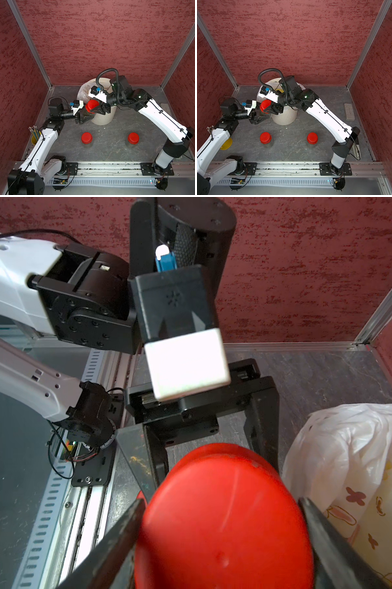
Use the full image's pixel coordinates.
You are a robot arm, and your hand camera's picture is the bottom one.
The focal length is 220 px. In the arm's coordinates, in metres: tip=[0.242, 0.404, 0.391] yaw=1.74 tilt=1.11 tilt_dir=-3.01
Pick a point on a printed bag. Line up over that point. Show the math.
Printed bag: pixel (384, 469)
Spot straight below the gripper: (219, 514)
Offset right in the image ≈ 0.169 m
Offset up in the image ≈ 0.056 m
Image right, in the arm's axes = (cos(yaw), sin(yaw)) = (cos(1.74), sin(1.74)) = (-0.168, 0.986)
Image up, in the arm's axes = (-sin(yaw), cos(yaw)) = (-0.986, -0.168)
Move = offset right * image right + offset up * image up = 0.169 * (-0.168, 0.986) + 0.056 * (-0.986, -0.168) = (-0.084, 0.157) m
Goal = tip + move = (0.242, 0.404) + (-0.084, 0.157) = (0.158, 0.561) m
Distance to move = sqrt((-0.084)^2 + 0.157^2) = 0.178 m
Lined up before moving (within 0.02 m)? 0.178 >= 0.02, so no
